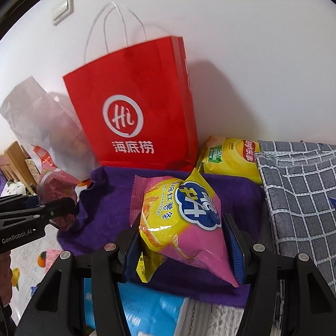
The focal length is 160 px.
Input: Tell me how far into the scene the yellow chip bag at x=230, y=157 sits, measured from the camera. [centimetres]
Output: 30
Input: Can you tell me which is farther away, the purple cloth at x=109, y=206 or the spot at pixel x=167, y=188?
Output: purple cloth at x=109, y=206
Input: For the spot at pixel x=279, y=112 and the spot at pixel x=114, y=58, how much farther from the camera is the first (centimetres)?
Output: 9
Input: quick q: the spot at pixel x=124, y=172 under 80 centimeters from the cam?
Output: Yes.
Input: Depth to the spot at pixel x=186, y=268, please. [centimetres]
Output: 20
